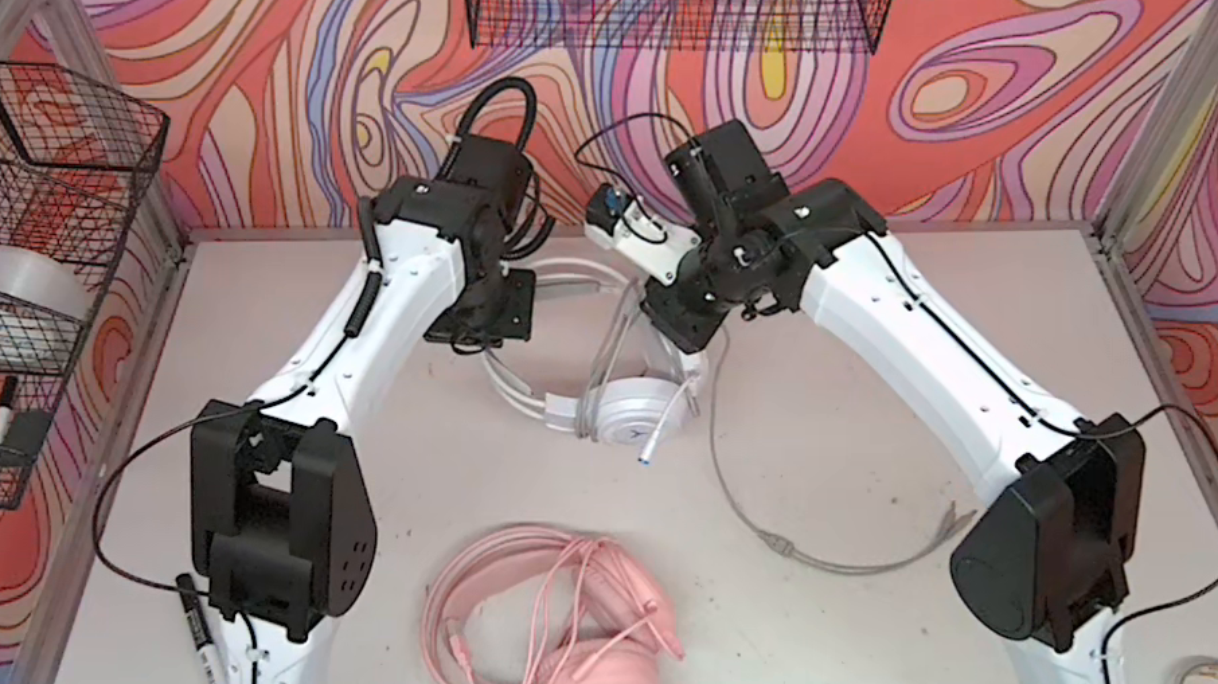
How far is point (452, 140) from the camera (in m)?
0.79
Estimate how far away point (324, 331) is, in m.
0.61
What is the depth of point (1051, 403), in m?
0.57
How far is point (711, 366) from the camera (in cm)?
91.7
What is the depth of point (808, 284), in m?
0.64
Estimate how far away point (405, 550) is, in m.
0.96
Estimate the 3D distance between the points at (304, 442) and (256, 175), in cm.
75.7
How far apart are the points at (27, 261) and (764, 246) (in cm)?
56.3
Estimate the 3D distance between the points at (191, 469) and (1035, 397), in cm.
48.7
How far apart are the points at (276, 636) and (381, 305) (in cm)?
20.8
